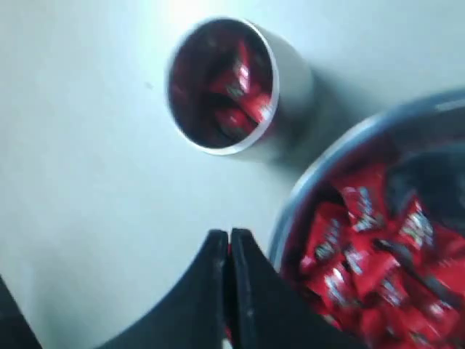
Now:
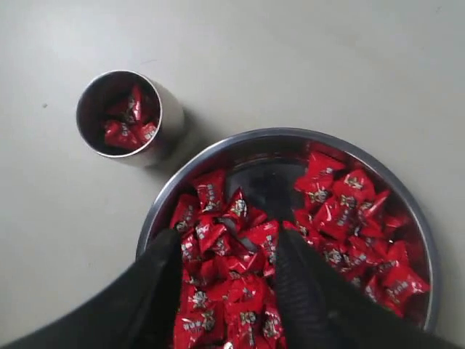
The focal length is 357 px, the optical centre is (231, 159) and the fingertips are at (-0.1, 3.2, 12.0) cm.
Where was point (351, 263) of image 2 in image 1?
out of view
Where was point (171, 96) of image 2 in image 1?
[291, 49]
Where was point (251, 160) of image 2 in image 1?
[431, 146]
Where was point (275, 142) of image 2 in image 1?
out of view
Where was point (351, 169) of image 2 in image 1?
out of view
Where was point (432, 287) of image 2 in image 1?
out of view
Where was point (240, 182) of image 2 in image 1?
[414, 184]
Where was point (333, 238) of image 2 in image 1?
out of view
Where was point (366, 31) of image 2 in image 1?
out of view
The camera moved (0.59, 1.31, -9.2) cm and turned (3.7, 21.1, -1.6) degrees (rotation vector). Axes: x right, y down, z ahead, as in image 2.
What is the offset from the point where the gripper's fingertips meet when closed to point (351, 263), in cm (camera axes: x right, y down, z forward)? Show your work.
Match in image 1: out of view, so can't triangulate
Depth by eye ~ 27.9 cm
Right of the camera = (x - centre x) * depth / focal length = (351 - 231) * 27.9 / 357 = 9.4 cm
Down from the camera = (y - centre y) * depth / focal length = (263 - 159) * 27.9 / 357 = 8.1 cm
From the fingertips = (right, down, depth) - fingertips = (9.4, 8.1, 27.9) - (-0.1, 3.2, 12.0) = (9.5, 4.9, 15.9) cm
Between the fingers? no
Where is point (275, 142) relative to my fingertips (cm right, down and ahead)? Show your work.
Match in image 1: out of view, so can't triangulate
Depth by eye ~ 29.2 cm
Right of the camera = (x - centre x) * depth / focal length = (275 - 231) * 29.2 / 357 = 3.6 cm
Down from the camera = (y - centre y) * depth / focal length = (142 - 159) * 29.2 / 357 = -1.4 cm
From the fingertips = (right, down, depth) - fingertips = (3.6, -1.4, 29.2) - (-0.1, 3.2, 12.0) = (3.7, -4.6, 17.2) cm
Between the fingers? no
